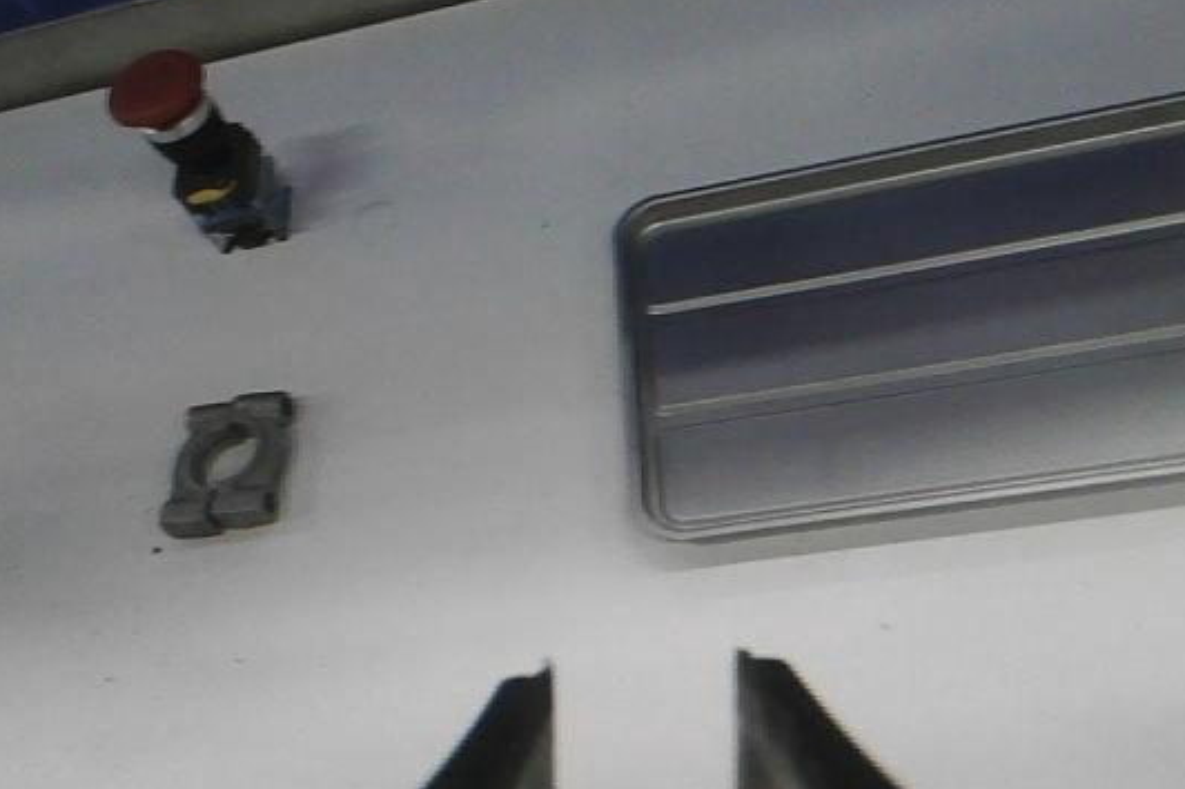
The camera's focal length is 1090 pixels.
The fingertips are 7.9 inches off the table.
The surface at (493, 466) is 0.0 inches above the table.
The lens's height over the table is 12.4 inches.
